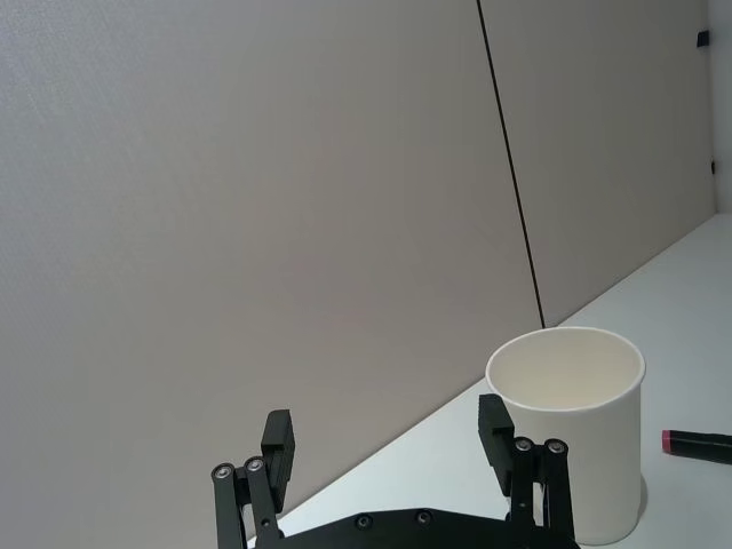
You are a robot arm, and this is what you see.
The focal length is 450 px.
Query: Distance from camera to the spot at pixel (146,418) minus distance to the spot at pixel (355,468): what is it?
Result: -0.087 meters
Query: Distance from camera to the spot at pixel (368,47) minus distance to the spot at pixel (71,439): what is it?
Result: 0.077 meters
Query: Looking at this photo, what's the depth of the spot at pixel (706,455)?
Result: 0.299 meters
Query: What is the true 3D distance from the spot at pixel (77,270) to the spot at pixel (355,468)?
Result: 0.272 meters
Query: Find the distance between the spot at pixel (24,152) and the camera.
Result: 0.261 meters
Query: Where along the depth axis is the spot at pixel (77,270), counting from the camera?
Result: 0.281 meters
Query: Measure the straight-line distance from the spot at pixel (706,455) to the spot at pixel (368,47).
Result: 0.386 meters
